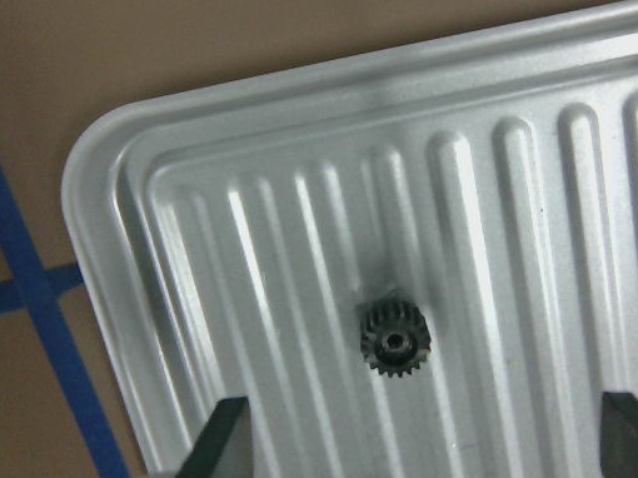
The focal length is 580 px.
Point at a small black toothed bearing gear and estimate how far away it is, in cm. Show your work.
Pixel: (394, 333)
Edge pixels: (395, 297), (395, 373)
Size in pixels = 373 - 297 = 76 px
Actual size ~ 2.3 cm
Depth = focal length * actual size / size in pixels = 580 * 2.3 / 76 = 17.6 cm
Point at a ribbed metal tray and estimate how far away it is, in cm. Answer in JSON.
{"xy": [553, 177], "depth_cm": 17.8}
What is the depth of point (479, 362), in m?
0.19
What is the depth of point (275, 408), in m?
0.19
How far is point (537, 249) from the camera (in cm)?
18.2
